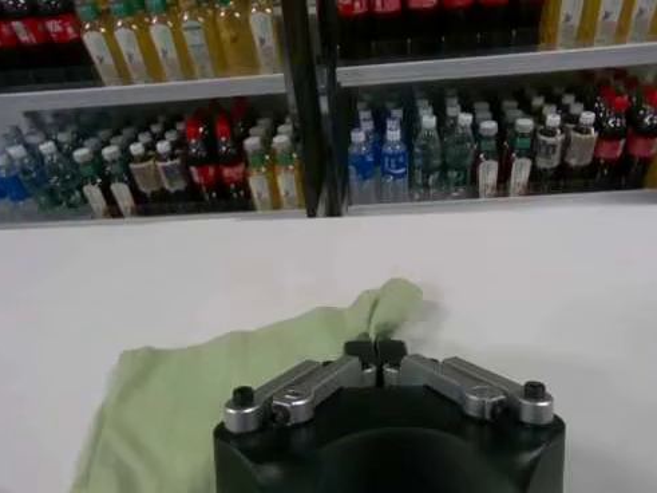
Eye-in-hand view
Find the depth of the spot at (x=332, y=224). Tell me briefly.
Its depth is about 320 mm.

For this image, is the spot at (x=40, y=273) less than 770 mm away from the camera?
yep

Would you say the spot at (x=616, y=374) or the spot at (x=221, y=148) is farther from the camera? Tell me briefly.
That would be the spot at (x=221, y=148).

How far is the spot at (x=3, y=454) from me, looking through this camera? Tell me briefly.
It's about 203 mm away.

